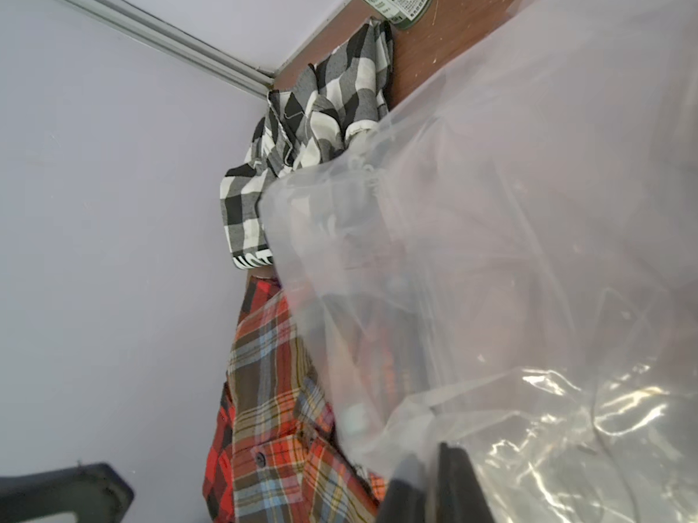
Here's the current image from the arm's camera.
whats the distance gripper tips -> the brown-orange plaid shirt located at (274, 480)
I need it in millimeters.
388
